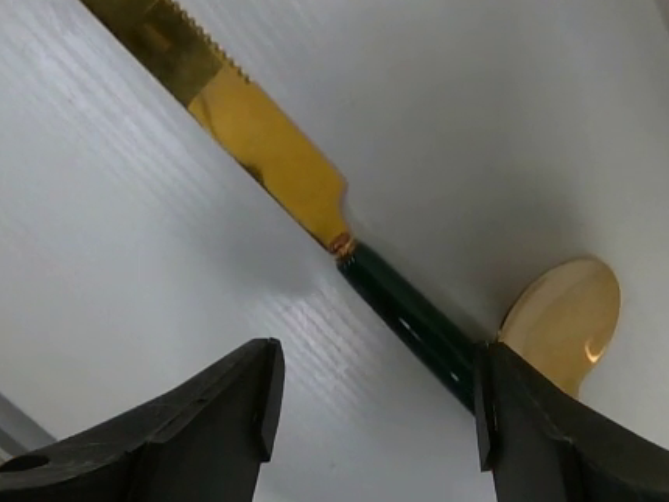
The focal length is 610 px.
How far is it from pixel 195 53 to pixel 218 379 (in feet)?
0.251

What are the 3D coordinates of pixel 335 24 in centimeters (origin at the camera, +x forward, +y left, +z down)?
(14.1, 0.0, -5.2)

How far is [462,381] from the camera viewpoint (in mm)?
165

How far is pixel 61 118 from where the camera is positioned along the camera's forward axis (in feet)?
0.508

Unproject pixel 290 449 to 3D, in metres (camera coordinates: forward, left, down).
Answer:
(0.186, 0.013, 0.061)

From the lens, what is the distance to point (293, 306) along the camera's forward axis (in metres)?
0.168

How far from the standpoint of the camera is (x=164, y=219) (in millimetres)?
162

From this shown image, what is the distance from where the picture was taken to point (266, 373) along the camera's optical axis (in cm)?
14.4

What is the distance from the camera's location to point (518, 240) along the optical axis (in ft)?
0.512

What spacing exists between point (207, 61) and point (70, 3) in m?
0.032

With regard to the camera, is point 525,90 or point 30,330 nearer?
point 525,90

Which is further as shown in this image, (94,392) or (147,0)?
(94,392)

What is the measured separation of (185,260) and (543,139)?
0.097 m

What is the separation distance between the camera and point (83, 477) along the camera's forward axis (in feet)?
0.219

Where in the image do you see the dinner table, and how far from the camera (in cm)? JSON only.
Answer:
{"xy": [511, 48], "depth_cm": 14.0}

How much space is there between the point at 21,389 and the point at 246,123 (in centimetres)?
10.6

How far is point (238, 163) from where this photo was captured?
0.508 feet

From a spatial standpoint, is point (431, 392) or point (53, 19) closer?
point (53, 19)
